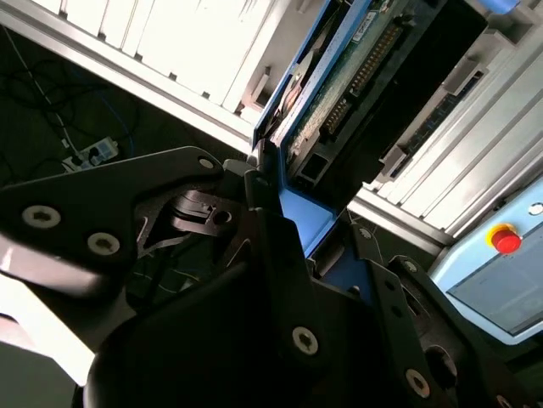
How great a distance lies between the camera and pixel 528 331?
0.509 m

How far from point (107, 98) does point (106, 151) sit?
0.205 meters

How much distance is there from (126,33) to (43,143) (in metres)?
1.200

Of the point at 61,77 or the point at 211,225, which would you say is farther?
the point at 61,77

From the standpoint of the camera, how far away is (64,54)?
35.2 cm

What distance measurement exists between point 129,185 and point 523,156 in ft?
1.553

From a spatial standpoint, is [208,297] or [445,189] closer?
[208,297]

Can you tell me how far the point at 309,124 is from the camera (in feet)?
0.456

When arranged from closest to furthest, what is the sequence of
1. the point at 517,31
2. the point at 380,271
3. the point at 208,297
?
1. the point at 208,297
2. the point at 380,271
3. the point at 517,31

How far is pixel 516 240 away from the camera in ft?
1.310

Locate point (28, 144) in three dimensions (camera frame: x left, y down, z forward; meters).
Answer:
(0.943, -0.226, 1.293)

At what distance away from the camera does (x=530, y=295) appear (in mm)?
473

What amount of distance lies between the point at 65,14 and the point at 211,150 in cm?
97.2

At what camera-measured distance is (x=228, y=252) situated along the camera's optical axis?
0.339 ft

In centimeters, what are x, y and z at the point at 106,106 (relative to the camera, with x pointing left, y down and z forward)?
(60.5, -35.2, 123.0)

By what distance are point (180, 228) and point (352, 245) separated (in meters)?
0.059

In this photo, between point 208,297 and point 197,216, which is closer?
point 208,297

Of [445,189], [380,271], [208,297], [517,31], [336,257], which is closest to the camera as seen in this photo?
[208,297]

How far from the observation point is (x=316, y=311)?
0.241 feet

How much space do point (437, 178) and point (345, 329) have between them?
39.7 cm

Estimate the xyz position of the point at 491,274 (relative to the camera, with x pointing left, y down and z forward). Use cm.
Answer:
(-30.4, 10.0, 45.6)

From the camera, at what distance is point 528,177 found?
0.417m

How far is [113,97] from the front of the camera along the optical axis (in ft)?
3.979
